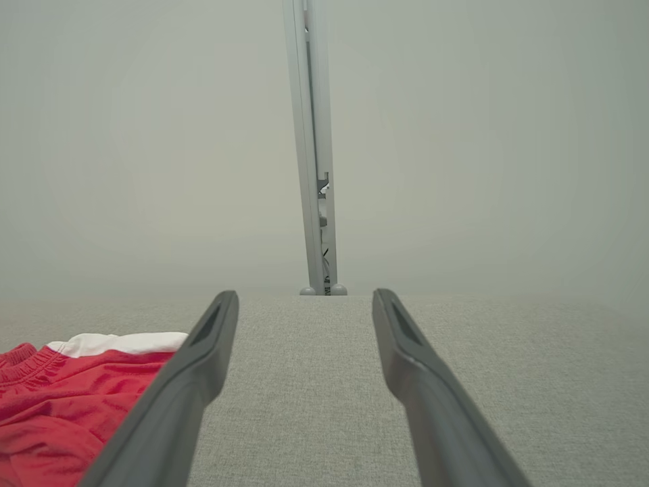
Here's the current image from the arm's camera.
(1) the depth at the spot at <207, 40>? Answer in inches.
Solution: 25.6 in
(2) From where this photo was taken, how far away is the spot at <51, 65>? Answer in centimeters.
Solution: 67.9 cm
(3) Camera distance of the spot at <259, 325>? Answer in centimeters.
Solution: 40.0 cm
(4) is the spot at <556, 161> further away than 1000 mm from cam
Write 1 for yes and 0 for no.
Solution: 0
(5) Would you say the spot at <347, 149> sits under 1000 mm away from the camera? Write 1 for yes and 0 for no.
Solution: 1
